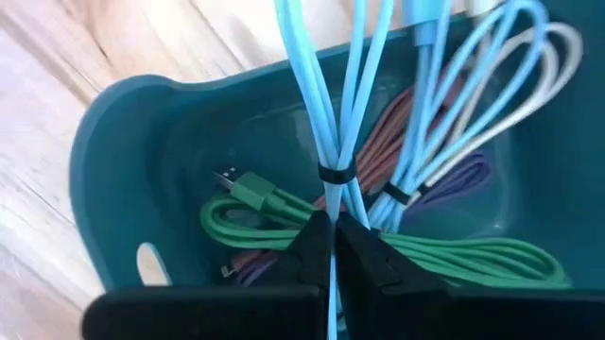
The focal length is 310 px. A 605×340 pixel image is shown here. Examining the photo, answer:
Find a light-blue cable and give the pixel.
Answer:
(330, 112)

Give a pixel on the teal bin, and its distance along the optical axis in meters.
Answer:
[112,189], 0.104 meters

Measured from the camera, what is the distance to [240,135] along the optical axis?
0.157m

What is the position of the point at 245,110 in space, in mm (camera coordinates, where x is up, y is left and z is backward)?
(30, 28, -153)

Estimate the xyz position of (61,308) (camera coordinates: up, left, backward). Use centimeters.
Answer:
(-6.7, 11.9, -15.2)

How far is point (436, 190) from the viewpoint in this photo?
0.167 m

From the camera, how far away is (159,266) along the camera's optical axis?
0.158 meters

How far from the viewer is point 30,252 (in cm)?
14.9

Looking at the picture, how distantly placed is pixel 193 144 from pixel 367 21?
0.109m

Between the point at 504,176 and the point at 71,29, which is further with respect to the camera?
the point at 504,176

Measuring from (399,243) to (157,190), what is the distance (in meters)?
0.114

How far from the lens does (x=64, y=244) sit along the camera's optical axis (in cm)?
15.0

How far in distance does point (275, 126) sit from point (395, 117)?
0.062 metres

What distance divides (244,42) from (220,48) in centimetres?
1.2

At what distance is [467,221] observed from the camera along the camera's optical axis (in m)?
0.175

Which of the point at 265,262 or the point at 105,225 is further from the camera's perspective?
the point at 265,262

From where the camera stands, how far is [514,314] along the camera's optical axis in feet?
0.120

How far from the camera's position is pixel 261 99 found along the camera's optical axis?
0.496 ft

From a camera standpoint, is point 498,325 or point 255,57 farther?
point 255,57
